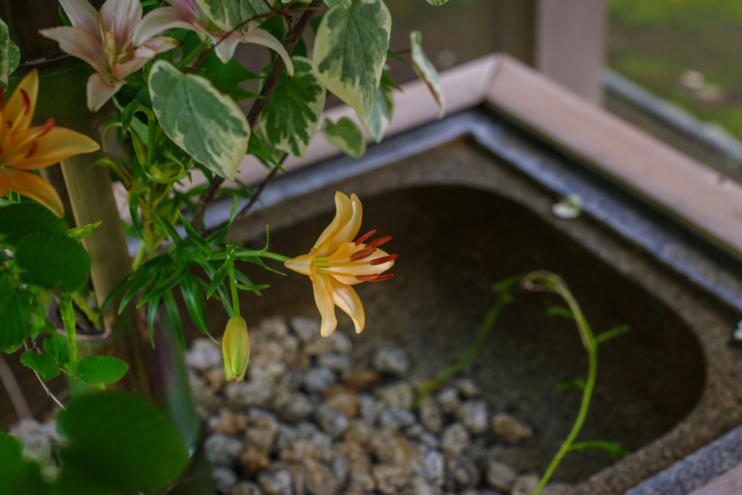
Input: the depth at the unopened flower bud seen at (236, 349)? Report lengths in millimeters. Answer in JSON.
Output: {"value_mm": 852}
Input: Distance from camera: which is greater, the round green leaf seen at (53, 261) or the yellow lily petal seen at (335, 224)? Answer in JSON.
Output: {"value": "yellow lily petal"}
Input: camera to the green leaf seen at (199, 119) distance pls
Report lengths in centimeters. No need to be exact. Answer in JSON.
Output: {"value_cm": 80}
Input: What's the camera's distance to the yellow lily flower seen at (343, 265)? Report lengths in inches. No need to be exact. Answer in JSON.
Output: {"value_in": 33}
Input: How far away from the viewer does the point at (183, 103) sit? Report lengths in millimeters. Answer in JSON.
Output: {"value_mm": 800}
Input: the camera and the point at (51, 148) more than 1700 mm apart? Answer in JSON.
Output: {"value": false}
